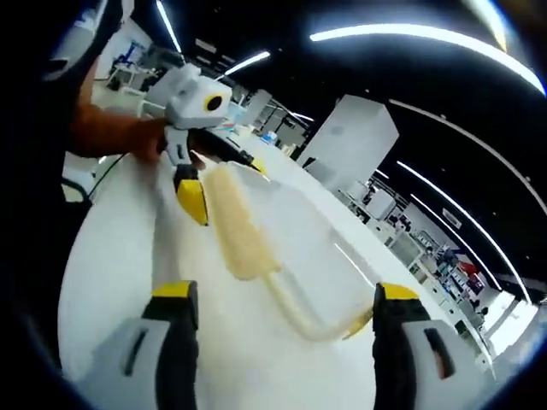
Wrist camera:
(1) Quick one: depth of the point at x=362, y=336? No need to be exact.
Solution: 0.2 m
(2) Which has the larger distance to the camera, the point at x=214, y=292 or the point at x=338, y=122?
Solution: the point at x=338, y=122
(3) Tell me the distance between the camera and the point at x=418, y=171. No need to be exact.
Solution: 3.8 m
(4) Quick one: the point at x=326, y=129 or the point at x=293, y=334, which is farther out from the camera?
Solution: the point at x=326, y=129
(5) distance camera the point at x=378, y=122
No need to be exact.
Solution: 2.7 m
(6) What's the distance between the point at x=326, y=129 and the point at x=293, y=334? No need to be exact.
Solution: 3.7 m
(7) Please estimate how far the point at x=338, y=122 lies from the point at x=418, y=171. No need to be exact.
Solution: 2.8 m
